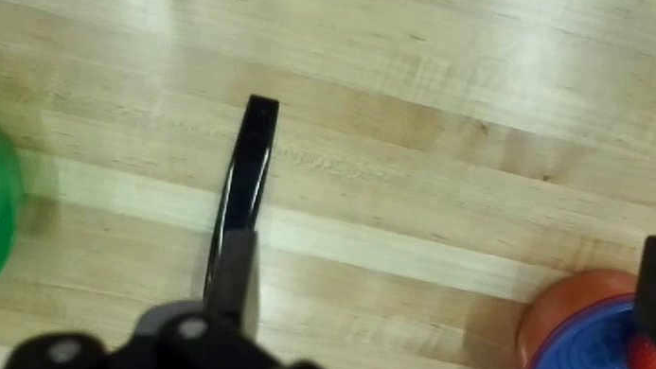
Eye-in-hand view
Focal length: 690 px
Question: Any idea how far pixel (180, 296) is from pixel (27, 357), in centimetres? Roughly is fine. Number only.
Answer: 32

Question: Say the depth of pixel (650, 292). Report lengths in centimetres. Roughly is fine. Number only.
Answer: 16

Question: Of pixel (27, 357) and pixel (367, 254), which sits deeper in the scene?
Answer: pixel (367, 254)

